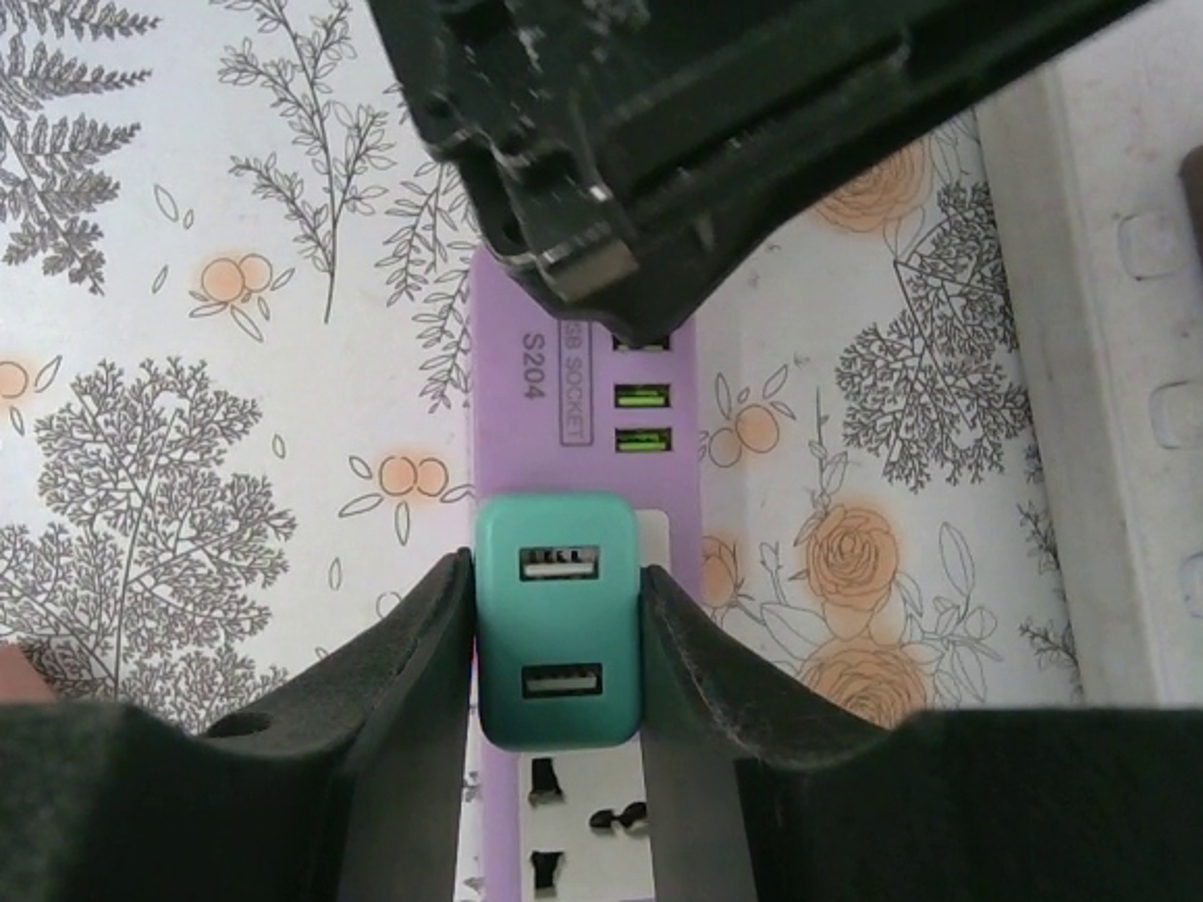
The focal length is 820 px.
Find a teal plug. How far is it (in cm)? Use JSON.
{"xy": [557, 622], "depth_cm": 12.9}
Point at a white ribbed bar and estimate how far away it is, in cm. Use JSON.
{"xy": [1102, 395], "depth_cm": 19.6}
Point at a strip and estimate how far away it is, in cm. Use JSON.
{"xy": [520, 364], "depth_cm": 16.6}
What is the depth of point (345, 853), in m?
0.06
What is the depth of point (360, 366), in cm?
19.7
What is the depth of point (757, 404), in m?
0.21
